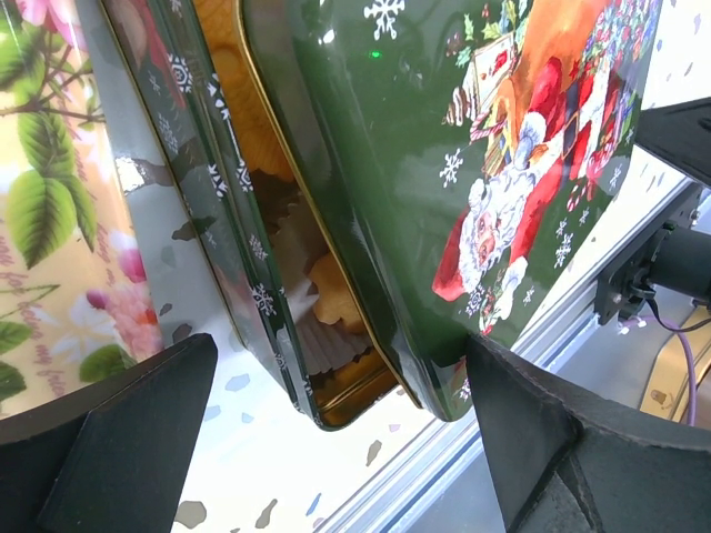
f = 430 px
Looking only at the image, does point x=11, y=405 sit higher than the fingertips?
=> No.
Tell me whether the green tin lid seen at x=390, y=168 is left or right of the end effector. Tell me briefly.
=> The answer is right.
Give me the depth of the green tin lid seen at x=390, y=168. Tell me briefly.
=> Its depth is about 91 mm.
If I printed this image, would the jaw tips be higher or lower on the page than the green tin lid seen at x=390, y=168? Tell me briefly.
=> The jaw tips are lower in the image.
